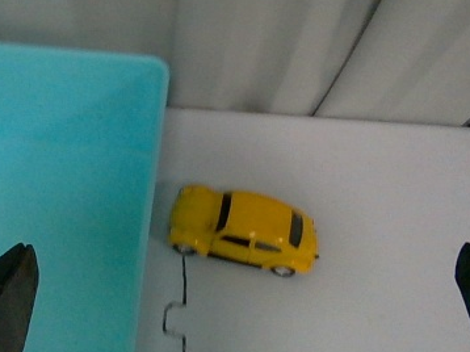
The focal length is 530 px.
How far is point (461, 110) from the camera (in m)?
0.434
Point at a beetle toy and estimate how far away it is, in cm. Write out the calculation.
Location: (244, 230)
Opposite edges: (171, 212), (317, 244)
Apparent span = sqrt((317 - 171)^2 + (244 - 212)^2) = 149 px
Real span: about 10.4 cm
Distance = focal length * real span / apparent span = 530 * 10.4 / 149 = 37.0 cm
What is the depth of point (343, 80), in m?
0.409
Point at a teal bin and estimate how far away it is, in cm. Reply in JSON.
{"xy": [147, 91], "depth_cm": 35.5}
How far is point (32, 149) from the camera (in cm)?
41.1
